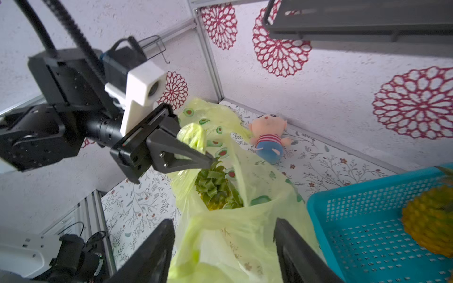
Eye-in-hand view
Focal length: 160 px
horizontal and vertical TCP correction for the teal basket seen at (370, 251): right: 31.4 cm, down: 26.8 cm
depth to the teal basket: 34.2 cm
